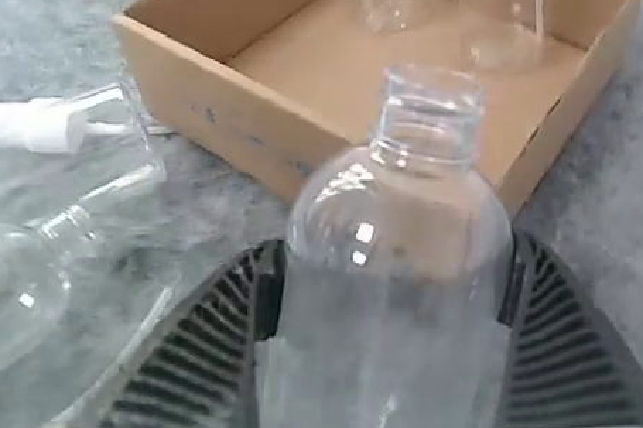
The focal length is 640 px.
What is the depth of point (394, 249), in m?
0.11
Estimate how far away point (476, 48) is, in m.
0.31
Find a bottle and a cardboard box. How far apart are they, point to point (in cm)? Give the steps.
Bottle: at (397, 233), depth ≈ 11.4 cm
Cardboard box: at (253, 55), depth ≈ 30.4 cm
Difference in the image plane ≈ 8.9 cm
Depth difference = 30.4 - 11.4 = 19.0 cm
Total distance = √(difference in the image plane² + depth difference²) = √(8.9² + 19.0²) = 21.0 cm
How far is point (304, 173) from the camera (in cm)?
21.9
